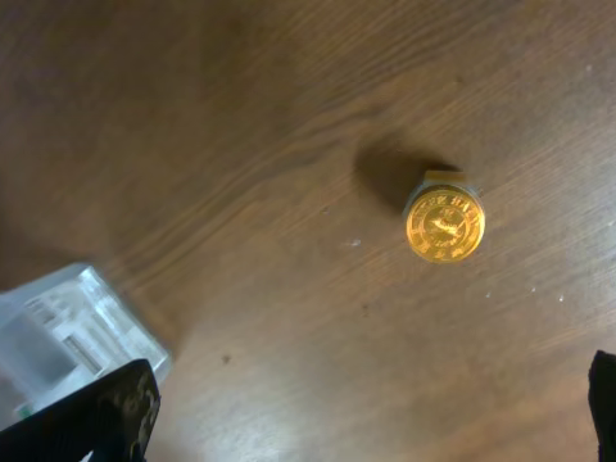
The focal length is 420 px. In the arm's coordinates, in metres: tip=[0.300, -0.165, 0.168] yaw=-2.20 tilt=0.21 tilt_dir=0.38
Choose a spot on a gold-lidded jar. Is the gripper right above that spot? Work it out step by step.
Gold-lidded jar: pixel (444, 209)
Spot straight below the gripper: (402, 221)
Offset right in the picture ≈ 0.021 m
Offset up in the picture ≈ 0.008 m
Picture right, in the arm's axes = (cos(yaw), sin(yaw)) = (cos(-2.20), sin(-2.20)) = (-0.589, -0.808)
Picture up, in the arm's axes = (-sin(yaw), cos(yaw)) = (0.808, -0.589)
Move = offset right * picture right + offset up * picture up = 0.021 * (-0.589, -0.808) + 0.008 * (0.808, -0.589) = (-0.006, -0.022) m
Goal = tip + move = (0.300, -0.165) + (-0.006, -0.022) = (0.294, -0.187) m
Length of the move = sqrt((-0.006)^2 + (-0.022)^2) = 0.023 m
Lined up (within 0.02 m)? 0.023 >= 0.02, so no
